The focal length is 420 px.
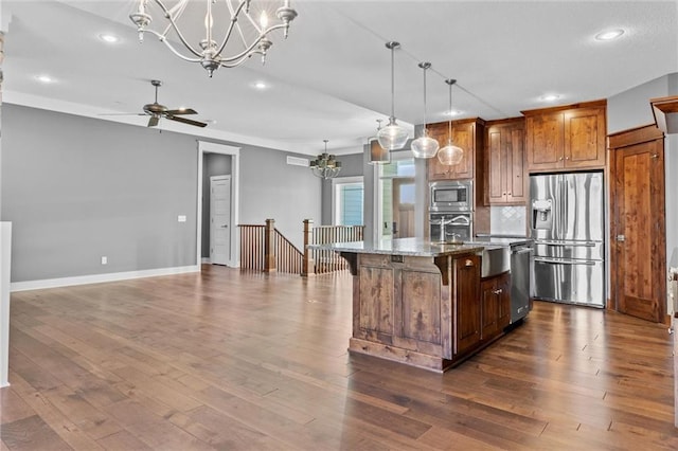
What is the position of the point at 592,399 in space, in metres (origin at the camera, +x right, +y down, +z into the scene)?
(1.51, 1.04, 2.53)

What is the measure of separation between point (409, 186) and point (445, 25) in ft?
20.0

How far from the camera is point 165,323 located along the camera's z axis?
4.29 m

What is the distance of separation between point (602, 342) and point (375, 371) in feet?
7.23

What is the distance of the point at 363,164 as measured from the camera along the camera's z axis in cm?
995

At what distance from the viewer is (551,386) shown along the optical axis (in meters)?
2.72

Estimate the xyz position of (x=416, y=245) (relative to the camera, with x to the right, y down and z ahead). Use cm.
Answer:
(65, 16, 354)

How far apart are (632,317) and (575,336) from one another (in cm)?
138

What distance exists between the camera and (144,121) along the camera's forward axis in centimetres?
743

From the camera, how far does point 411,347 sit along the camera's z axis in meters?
3.17

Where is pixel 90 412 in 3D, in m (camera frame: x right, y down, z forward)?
(-1.37, 1.03, 2.33)

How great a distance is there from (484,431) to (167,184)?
23.6 feet

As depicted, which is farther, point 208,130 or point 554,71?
point 208,130

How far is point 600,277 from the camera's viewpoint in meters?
5.29

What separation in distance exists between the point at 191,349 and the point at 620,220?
4968 mm

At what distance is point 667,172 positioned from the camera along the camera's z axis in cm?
438

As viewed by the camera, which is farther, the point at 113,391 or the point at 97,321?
the point at 97,321

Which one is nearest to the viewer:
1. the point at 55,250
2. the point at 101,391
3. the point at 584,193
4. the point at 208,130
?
the point at 101,391

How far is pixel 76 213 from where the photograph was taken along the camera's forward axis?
22.0 feet

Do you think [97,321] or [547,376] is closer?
[547,376]

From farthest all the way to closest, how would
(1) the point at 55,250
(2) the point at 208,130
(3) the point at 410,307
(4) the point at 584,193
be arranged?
(2) the point at 208,130 → (1) the point at 55,250 → (4) the point at 584,193 → (3) the point at 410,307

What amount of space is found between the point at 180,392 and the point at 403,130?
112 inches

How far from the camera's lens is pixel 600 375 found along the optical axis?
9.61ft
